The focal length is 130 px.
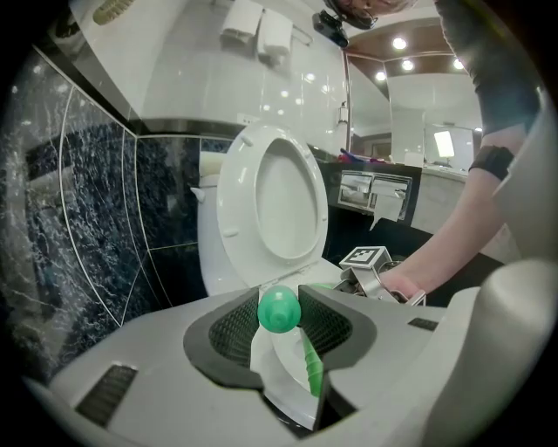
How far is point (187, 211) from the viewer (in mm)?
435

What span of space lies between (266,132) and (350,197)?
0.480m

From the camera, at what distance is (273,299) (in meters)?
0.095

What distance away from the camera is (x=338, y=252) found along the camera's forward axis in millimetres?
1163

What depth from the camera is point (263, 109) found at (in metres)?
0.474

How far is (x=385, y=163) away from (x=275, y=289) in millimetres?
609

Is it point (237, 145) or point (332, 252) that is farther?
point (332, 252)

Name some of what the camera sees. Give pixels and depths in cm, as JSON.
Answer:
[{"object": "cap", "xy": [280, 310], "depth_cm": 8.7}]

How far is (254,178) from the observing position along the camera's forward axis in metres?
0.265

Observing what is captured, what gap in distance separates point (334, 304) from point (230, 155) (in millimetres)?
293

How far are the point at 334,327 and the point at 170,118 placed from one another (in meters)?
0.616

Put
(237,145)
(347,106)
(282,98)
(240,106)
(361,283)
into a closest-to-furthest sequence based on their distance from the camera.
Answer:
1. (361,283)
2. (237,145)
3. (240,106)
4. (282,98)
5. (347,106)

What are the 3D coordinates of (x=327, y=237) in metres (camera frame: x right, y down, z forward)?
(0.402, 0.138, 0.986)

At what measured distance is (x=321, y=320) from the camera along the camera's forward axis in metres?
0.074

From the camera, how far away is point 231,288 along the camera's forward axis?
32.5cm

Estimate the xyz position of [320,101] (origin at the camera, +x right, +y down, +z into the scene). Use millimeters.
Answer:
(269, -715, 617)

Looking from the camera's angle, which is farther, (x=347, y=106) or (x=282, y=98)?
(x=347, y=106)

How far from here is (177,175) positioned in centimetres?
38.2
